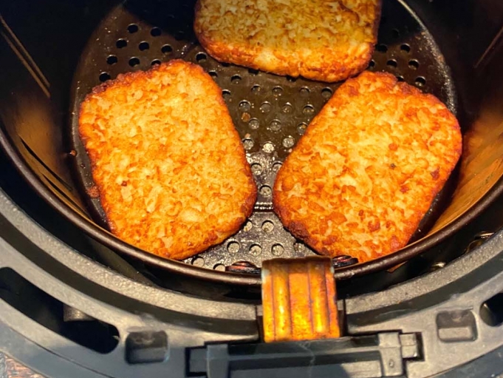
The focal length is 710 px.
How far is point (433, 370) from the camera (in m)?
0.224
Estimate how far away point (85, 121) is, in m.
0.341
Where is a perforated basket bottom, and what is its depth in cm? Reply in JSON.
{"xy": [245, 94], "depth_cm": 36.1}
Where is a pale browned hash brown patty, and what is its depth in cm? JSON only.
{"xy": [168, 160], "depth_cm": 33.3}
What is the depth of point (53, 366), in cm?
22.4
